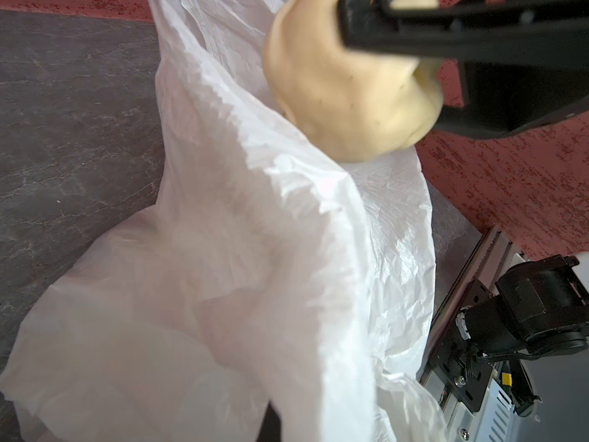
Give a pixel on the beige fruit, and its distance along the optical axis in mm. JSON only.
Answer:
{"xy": [331, 91], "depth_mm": 86}

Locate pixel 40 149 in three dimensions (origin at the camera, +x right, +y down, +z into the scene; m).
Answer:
(-0.285, -0.076, 0.303)

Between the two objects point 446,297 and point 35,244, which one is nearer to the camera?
point 35,244

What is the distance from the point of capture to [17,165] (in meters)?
0.285

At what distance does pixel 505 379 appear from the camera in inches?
14.84

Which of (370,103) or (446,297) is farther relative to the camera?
(446,297)

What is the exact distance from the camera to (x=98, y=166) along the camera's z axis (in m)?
0.319

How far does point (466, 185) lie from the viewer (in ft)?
2.042

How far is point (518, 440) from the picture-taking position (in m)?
0.335

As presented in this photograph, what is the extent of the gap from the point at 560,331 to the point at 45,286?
485 millimetres

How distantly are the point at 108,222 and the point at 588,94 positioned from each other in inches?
14.18

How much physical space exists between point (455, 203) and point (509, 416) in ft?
1.400

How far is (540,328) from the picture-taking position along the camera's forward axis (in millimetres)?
274

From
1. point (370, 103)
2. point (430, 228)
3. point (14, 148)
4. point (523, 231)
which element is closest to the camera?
point (370, 103)

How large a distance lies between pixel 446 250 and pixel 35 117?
63.3cm

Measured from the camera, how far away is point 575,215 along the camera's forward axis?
50.9cm

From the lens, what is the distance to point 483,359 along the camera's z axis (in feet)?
1.159

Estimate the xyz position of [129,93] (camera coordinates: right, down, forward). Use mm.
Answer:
(-248, -180, 403)
